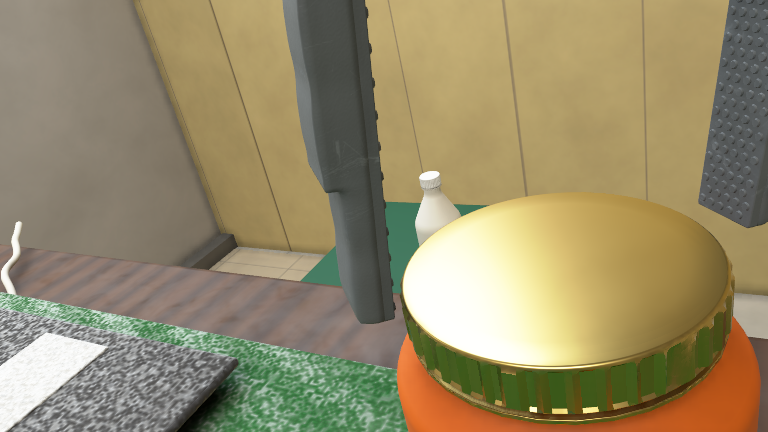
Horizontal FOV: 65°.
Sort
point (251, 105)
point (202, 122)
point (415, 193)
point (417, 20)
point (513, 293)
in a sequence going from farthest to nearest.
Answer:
point (202, 122) → point (251, 105) → point (415, 193) → point (417, 20) → point (513, 293)

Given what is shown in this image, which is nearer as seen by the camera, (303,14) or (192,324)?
(303,14)

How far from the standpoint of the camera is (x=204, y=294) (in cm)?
59.2

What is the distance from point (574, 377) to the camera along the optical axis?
0.465ft

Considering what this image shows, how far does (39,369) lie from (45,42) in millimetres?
1685

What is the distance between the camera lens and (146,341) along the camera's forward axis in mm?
484

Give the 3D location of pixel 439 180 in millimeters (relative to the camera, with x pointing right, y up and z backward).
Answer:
(90, 58, -980)

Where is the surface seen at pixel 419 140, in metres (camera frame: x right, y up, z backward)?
(0.107, 0.228, -1.824)

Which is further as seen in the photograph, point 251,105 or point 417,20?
point 251,105

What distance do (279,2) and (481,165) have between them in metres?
0.778

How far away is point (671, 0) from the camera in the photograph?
4.391 feet

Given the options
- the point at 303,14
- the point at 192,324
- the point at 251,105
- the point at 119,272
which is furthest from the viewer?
the point at 251,105

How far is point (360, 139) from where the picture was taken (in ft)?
0.501

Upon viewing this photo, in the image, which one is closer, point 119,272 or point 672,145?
point 119,272

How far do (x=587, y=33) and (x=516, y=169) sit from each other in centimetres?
42.2

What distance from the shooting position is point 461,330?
16.2 centimetres

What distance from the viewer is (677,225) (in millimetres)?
184

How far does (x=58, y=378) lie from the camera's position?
1.511 feet

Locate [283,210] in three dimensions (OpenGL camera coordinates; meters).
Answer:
(-0.375, 0.021, -2.255)

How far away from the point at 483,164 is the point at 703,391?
1.631m

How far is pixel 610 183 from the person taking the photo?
1610 millimetres

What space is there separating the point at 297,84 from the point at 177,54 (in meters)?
2.142

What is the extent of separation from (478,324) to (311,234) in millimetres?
2106
